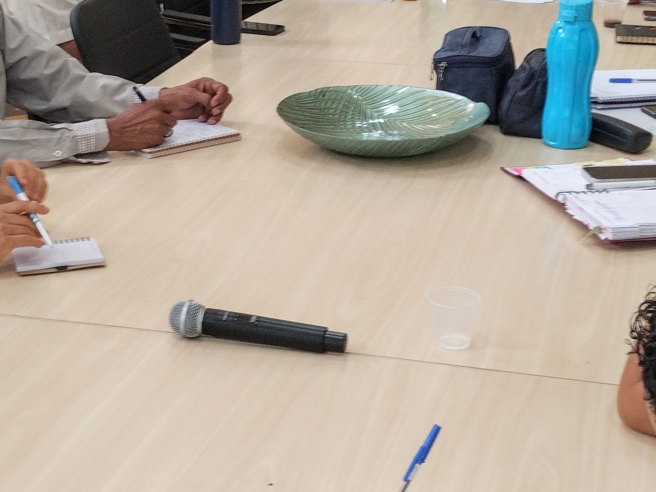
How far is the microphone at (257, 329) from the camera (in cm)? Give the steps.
Edges: (168, 316), (346, 337)
True size across the line of sight ≈ 23.5 cm
Size in the image = sqrt((346 - 168)^2 + (337 - 316)^2) = 179 px
Focal length ≈ 1500 px
Distance = focal length * true size / size in the image = 1500 * 23.5 / 179 = 196.9 cm
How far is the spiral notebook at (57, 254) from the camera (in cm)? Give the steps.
Edges: (13, 261), (100, 251)
True size across the line of sight ≈ 13.1 cm
Size in the image = sqrt((100 - 13)^2 + (261 - 251)^2) = 88 px
Distance = focal length * true size / size in the image = 1500 * 13.1 / 88 = 223.3 cm
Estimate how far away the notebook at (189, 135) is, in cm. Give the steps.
Edges: (139, 154), (240, 133)
True size across the line of sight ≈ 19.6 cm
Size in the image = sqrt((240 - 139)^2 + (154 - 133)^2) = 103 px
Distance = focal length * true size / size in the image = 1500 * 19.6 / 103 = 285.4 cm
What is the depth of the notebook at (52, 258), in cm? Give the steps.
Edges: (13, 261), (100, 251)
True size across the line of sight ≈ 13.2 cm
Size in the image = sqrt((100 - 13)^2 + (261 - 251)^2) = 88 px
Distance = focal length * true size / size in the image = 1500 * 13.2 / 88 = 225.0 cm
